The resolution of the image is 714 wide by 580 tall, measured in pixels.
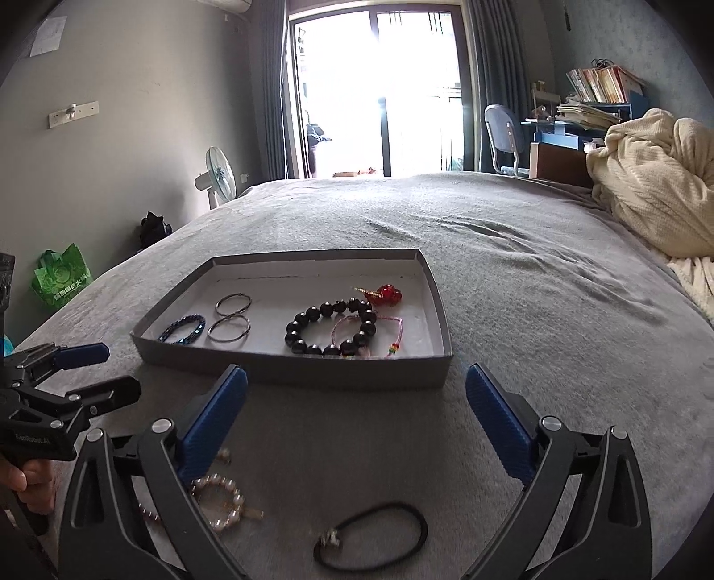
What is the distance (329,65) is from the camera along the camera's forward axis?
7.116 ft

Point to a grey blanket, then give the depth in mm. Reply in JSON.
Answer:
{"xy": [535, 285], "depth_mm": 305}

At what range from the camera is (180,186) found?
153.4 centimetres

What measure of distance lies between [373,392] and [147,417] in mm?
191

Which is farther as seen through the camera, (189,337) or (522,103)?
(522,103)

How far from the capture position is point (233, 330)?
26.7 centimetres

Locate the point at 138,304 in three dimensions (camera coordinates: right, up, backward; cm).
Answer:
(-32.7, -1.8, -32.3)

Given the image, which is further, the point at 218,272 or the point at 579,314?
the point at 218,272

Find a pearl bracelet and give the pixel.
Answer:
[222,483]

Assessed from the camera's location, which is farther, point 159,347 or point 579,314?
point 579,314

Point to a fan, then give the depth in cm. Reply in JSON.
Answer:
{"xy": [219, 176], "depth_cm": 159.3}

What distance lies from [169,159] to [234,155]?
76.8 centimetres

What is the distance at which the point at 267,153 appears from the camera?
2305 mm

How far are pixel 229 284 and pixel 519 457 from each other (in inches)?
14.91

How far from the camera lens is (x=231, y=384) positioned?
0.097m

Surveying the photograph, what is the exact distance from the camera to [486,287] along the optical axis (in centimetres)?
30.7

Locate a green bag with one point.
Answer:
(60, 277)

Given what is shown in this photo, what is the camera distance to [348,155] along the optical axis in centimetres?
277.7

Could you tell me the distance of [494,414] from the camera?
0.081 meters

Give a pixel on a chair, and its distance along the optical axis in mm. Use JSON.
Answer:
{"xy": [504, 133], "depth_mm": 1068}

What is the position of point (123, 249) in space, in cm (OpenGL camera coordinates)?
(-132.9, 25.1, -115.8)

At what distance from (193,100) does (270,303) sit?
6.979 ft
